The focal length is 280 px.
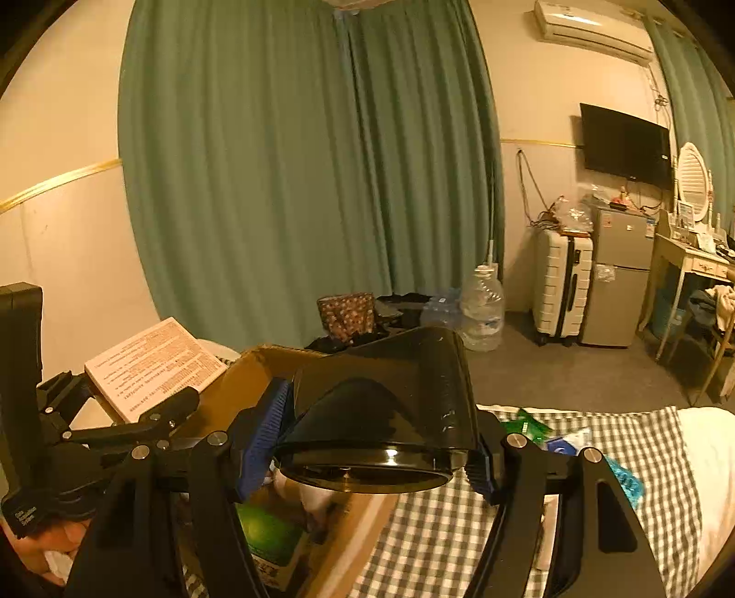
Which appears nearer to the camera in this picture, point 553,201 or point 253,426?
point 253,426

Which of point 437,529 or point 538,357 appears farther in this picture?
point 538,357

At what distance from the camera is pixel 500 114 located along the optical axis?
1291 mm

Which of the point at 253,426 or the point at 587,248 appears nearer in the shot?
the point at 253,426

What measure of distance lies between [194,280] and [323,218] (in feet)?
2.79

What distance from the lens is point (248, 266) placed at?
3.280 ft

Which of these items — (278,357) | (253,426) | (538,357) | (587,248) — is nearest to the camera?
(253,426)

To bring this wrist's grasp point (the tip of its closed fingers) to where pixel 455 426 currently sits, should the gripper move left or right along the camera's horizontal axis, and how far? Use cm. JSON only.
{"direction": "right", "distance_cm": 2.4}

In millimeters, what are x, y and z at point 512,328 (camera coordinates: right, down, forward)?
(900, 121, 1596)

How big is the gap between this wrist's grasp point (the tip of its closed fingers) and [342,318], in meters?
1.52

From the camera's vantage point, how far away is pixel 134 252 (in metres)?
0.55

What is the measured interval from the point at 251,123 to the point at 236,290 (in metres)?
0.69

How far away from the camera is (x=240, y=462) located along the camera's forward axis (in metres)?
0.07

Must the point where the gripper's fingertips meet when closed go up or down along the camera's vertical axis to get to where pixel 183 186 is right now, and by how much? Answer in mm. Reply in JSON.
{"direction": "up", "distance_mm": 428}

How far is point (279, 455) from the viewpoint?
0.08 meters

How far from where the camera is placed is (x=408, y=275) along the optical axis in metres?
2.08

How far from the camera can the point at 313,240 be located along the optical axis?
4.749 ft

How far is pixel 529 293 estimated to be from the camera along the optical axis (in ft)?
5.50

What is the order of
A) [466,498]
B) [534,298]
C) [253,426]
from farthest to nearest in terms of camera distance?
[534,298] > [466,498] > [253,426]

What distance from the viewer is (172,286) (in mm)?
785

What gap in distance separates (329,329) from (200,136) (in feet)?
3.99

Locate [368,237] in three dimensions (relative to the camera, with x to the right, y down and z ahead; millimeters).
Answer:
(9, -496, 1929)

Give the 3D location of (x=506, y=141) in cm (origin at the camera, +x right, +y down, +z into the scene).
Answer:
(84.1, -101.3, 135.1)

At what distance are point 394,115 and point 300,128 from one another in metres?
0.77

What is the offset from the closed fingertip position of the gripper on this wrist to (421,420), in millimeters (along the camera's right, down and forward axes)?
(14, -5, -54)

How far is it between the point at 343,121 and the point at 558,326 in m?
1.78

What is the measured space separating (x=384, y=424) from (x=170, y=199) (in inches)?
36.96
